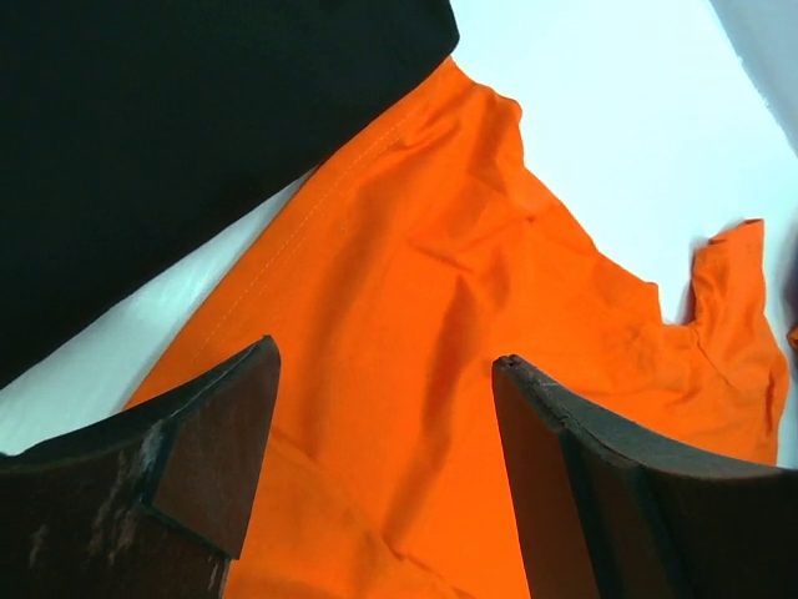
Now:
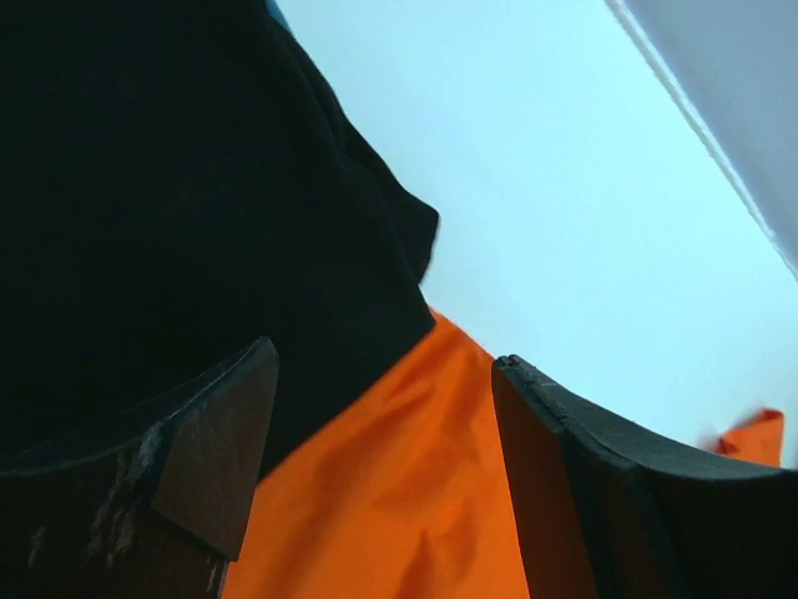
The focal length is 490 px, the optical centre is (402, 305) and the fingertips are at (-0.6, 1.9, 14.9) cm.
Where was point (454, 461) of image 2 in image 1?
[482, 194]
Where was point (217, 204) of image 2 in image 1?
out of view
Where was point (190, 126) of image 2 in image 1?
out of view
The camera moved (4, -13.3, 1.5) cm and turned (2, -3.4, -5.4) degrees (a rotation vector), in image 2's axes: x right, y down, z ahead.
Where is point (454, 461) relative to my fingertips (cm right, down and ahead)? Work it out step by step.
Match in image 1: (482, 194)
Lens distortion: small
With the camera's turn undone = (482, 194) rotated by (-2, 3.4, 5.4) degrees = (521, 220)
Shift in y = 220 − 461 = -241 px
Pixels from centre = 220 − 305 = -85 px
Depth = (focal length × move down − pixels from centre × move ahead) / shift = (490 × (-13.3) − (-85) × 1.5) / (-241) = (-6517 − (-127.5)) / (-241) = -6389.5 / (-241) = 26.5 cm
Right of the camera = (x − centre x) × depth / focal length = (454 − 402) × 26.5 / 490 = 2.8 cm
Down from the camera = (y − centre y) × depth / focal length = (461 − 305) × 26.5 / 490 = 8.4 cm
Offset = (right, down, depth) − fingertips = (2.8, 8.4, 26.5) − (-0.6, 1.9, 14.9) = (3.4, 6.5, 11.6) cm
Is that point where the fingertips would close? no
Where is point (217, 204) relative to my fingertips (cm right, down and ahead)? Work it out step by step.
Match in image 1: out of view, so can't triangulate
Estimated depth ≈ 17.9 cm
Right of the camera = (x − centre x) × depth / focal length = (217 − 402) × 17.9 / 490 = -6.8 cm
Down from the camera = (y − centre y) × depth / focal length = (204 − 305) × 17.9 / 490 = -3.7 cm
Offset = (right, down, depth) − fingertips = (-6.8, -3.7, 17.9) − (-0.6, 1.9, 14.9) = (-6.2, -5.6, 3.0) cm
Is that point where the fingertips would close? no
